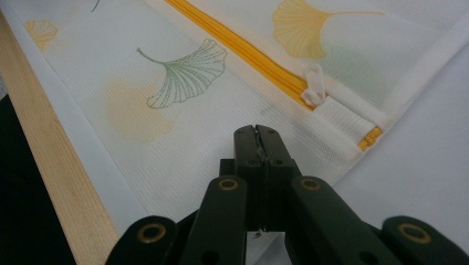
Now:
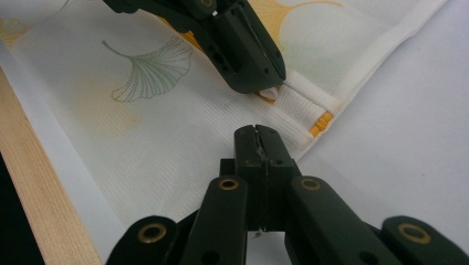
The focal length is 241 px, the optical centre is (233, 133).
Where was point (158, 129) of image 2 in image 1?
[194, 138]
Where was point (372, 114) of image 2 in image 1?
[422, 128]
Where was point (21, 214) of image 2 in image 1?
[53, 217]
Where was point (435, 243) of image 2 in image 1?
on the gripper
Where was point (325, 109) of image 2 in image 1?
[375, 125]
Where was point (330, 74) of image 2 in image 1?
[376, 85]
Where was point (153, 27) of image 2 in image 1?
[185, 30]
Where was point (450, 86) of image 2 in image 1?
out of view
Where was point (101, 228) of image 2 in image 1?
hidden
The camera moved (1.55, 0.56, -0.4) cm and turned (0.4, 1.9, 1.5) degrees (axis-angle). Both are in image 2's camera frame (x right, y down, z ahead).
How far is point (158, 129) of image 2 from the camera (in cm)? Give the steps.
Same point in image 1: (194, 138)
Lens distortion: small
Corrected for the turn = (194, 138) rotated by (-0.4, -1.9, -1.5) degrees = (186, 141)
Shift in x = 186 - 158 = 28 px
Pixels from centre = 186 - 233 = -47 px
Depth = (focal length · move right - pixels from centre · move ahead) / shift = (241 · 1.55 - (-47) · (-0.4)) / 28 = (373.55 - 18.8) / 28 = 354.75 / 28 = 12.7 cm
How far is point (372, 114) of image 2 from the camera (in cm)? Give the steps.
Same point in image 1: (422, 128)
Lens distortion: small
Corrected for the turn = (422, 128) rotated by (-0.4, -1.9, -1.5) degrees = (409, 125)
Shift in x = 409 - 372 = 37 px
Pixels from centre = 409 - 233 = 176 px
Depth = (focal length · move right - pixels from centre · move ahead) / shift = (241 · 1.55 - 176 · (-0.4)) / 37 = (373.55 - (-70.4)) / 37 = 443.95 / 37 = 12.0 cm
